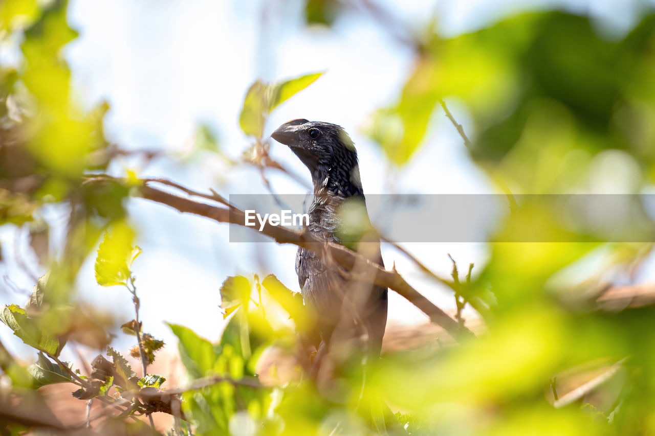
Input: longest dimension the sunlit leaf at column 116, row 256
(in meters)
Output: 0.056
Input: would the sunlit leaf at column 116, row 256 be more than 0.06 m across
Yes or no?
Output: no
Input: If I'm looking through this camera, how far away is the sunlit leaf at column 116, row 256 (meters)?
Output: 0.504
